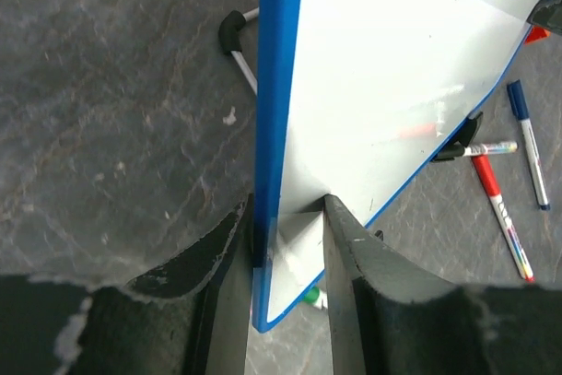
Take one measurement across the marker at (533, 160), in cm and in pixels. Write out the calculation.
Real size ≈ 13.8 cm
Edge pixels: (513, 83), (546, 209)
Size in pixels = √((546 − 513)² + (209 − 83)²) = 130 px
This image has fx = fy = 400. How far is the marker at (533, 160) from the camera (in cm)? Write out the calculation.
Depth = focal length × real size ÷ size in pixels = 400 × 13.8 ÷ 130 = 42.5 cm
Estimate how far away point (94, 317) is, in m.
0.03
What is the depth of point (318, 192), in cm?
14.0
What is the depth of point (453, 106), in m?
0.24
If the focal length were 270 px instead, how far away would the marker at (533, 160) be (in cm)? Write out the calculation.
Depth = focal length × real size ÷ size in pixels = 270 × 13.8 ÷ 130 = 28.7 cm
